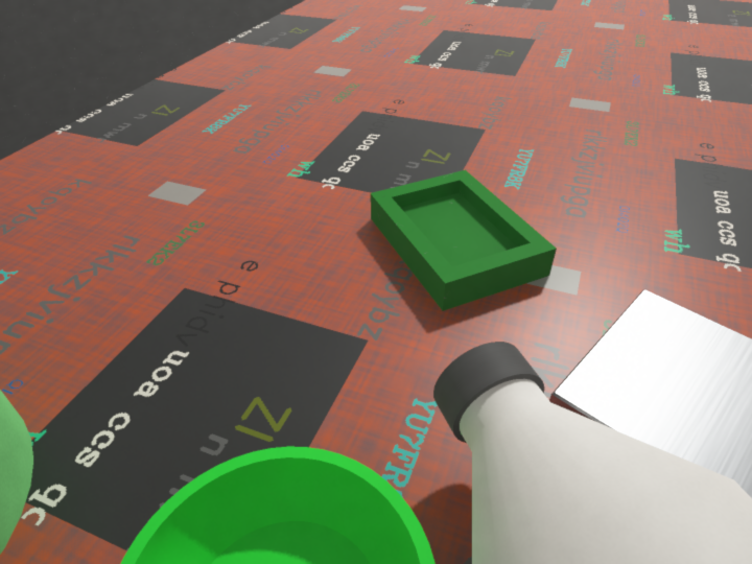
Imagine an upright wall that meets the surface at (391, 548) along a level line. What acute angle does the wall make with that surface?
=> 30 degrees
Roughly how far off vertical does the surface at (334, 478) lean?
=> 14 degrees
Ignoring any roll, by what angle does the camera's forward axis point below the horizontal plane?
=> 41 degrees
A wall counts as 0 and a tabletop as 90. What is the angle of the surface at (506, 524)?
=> 32 degrees
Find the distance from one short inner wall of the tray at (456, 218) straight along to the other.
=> 63 millimetres
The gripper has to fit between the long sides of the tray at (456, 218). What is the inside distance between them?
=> 41 millimetres
